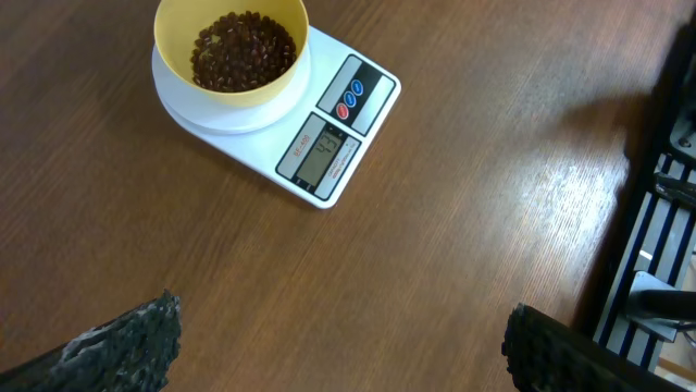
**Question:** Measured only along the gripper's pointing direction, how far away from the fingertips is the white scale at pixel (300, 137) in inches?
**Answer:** 9.7

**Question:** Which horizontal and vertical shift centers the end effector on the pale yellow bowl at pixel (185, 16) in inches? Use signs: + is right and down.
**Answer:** -5.5, -3.1

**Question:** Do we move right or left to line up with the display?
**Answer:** left

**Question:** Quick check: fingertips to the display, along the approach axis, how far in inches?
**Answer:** 9.6

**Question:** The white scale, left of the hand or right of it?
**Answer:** left

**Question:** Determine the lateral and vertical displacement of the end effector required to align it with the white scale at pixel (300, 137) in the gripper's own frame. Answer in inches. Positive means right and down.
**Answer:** -1.7, 0.9

